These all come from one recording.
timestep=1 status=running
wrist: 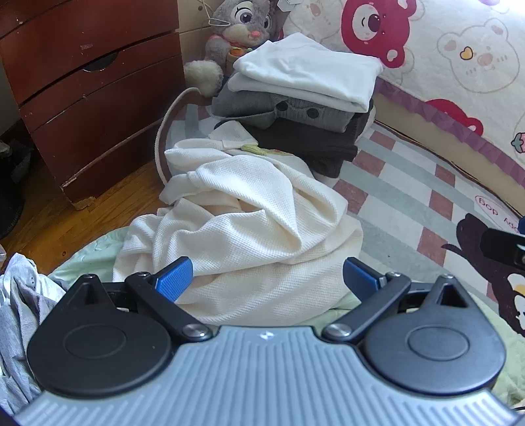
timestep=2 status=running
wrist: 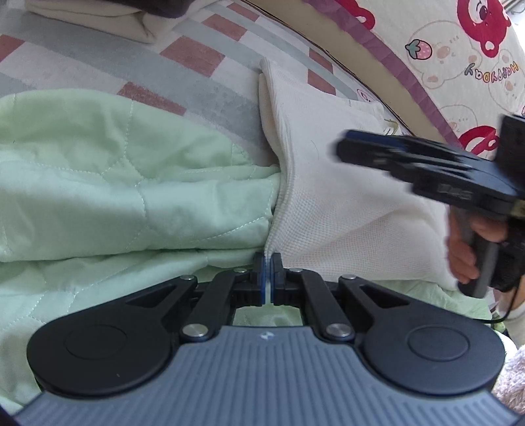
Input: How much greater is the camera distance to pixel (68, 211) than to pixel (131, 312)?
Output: 33mm.
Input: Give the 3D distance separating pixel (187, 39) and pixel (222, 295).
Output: 328mm.
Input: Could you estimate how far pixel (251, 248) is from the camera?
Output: 162mm.
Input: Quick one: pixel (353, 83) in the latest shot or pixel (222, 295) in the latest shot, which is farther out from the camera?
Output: Pixel (353, 83) in the latest shot.
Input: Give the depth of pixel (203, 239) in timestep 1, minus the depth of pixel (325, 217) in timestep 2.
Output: 76mm.
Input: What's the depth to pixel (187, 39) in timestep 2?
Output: 264mm.
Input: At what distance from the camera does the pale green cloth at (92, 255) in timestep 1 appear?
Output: 330mm.
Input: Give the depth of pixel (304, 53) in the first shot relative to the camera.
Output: 406mm.
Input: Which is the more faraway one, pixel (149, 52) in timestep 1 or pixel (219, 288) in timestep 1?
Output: Pixel (149, 52) in timestep 1.
